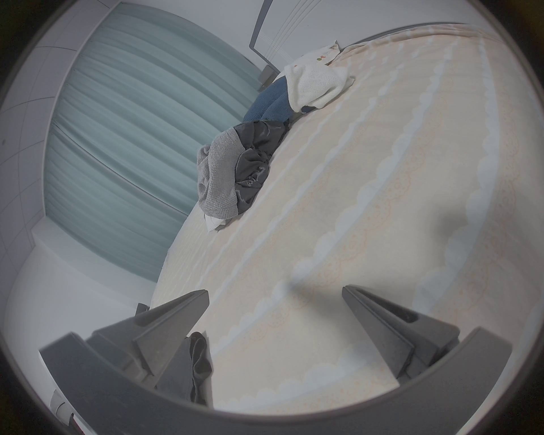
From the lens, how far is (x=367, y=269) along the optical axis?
0.270ft

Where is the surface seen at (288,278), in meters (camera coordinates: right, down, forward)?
(0.015, 0.055, 0.127)

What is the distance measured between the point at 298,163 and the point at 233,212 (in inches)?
5.51

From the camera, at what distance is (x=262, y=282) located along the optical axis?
0.485ft

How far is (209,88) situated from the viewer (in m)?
1.021

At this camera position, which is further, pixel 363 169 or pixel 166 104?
pixel 166 104

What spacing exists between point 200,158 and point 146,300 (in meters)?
2.774

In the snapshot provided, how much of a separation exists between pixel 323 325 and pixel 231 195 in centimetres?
23.3

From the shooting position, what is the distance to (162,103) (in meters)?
0.948

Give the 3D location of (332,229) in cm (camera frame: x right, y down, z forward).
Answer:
(5.1, 1.0, 11.8)

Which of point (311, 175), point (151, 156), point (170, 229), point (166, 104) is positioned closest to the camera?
point (311, 175)

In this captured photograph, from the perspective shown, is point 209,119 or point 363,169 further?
point 209,119

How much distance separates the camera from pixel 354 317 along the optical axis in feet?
0.239

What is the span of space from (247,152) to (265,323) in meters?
0.273

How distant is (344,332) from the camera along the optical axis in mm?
71

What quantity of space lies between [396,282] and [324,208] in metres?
0.088

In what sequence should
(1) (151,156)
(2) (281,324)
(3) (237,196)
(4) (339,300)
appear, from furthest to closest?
(1) (151,156) → (3) (237,196) → (2) (281,324) → (4) (339,300)

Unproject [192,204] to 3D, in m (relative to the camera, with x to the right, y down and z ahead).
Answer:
(-0.907, -0.147, 1.569)

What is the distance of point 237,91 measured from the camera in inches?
43.78

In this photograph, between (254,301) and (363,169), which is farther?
(254,301)

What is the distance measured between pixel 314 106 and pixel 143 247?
2.439 metres

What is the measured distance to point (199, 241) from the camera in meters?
0.436

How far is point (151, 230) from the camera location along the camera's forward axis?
157.1 centimetres
